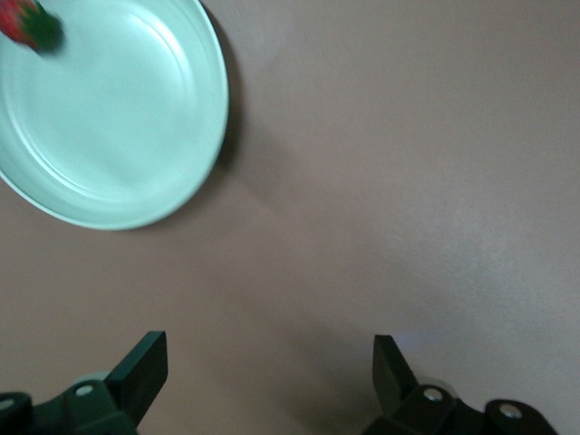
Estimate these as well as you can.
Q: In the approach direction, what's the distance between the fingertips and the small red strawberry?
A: 3.5 inches
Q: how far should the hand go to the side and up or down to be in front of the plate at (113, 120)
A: 5.0 inches to the left, then 5.1 inches up
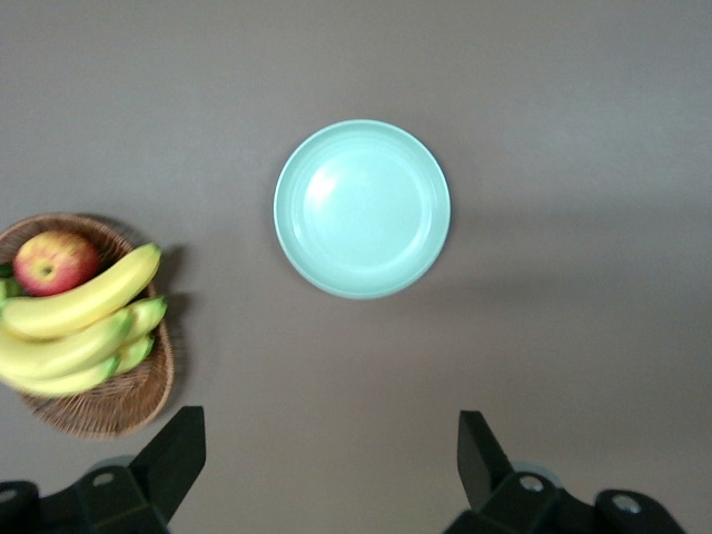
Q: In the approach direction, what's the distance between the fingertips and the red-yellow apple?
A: 11.6 inches
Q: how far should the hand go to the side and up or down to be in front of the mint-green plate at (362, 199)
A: 0.5 inches to the right, then 4.6 inches up
